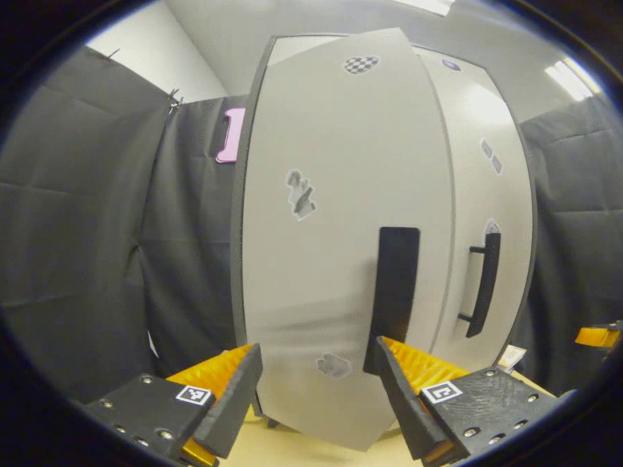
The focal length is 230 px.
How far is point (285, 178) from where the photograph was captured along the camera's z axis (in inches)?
10.87

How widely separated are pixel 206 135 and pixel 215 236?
0.536 meters

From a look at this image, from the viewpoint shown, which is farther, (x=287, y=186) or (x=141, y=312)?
(x=141, y=312)

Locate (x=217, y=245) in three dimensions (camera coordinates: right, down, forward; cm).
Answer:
(-37.5, 5.6, 83.1)

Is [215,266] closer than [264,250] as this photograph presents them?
No

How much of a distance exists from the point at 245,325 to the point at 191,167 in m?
0.844

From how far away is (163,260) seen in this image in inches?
31.52

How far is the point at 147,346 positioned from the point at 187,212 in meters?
0.740

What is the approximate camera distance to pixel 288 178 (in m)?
0.275

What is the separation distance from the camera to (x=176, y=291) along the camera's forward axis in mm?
799

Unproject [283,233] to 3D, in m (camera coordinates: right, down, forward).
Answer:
(-0.035, 0.001, 0.278)

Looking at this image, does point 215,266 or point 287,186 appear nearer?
point 287,186

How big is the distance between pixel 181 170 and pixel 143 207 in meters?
0.262

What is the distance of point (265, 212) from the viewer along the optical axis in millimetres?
288

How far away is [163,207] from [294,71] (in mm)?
840

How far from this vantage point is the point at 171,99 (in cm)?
83.8

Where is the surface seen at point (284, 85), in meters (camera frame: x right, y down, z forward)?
(-0.043, -0.267, 0.280)

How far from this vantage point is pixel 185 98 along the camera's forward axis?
0.945m

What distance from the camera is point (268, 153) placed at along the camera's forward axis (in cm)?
28.6

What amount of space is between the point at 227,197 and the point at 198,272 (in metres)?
0.371

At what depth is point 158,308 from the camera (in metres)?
0.781
